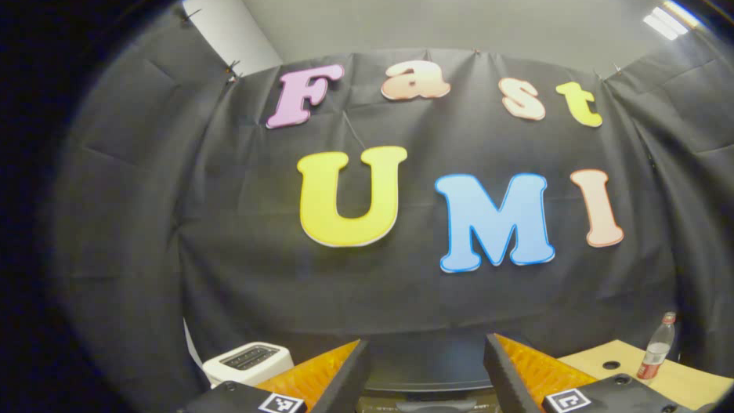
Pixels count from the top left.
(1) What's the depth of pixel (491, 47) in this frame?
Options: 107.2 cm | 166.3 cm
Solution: 166.3 cm
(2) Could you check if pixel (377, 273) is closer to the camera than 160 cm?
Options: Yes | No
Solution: Yes
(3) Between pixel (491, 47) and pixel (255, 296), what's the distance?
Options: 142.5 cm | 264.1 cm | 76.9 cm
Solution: 264.1 cm
